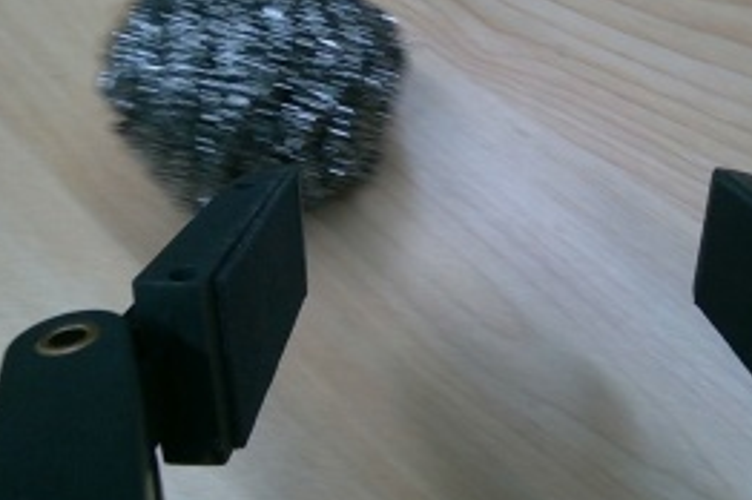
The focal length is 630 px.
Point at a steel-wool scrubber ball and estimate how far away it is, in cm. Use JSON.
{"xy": [251, 107], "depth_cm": 11.7}
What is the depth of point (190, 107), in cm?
11.6
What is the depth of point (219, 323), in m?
0.07
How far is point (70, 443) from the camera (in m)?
0.05
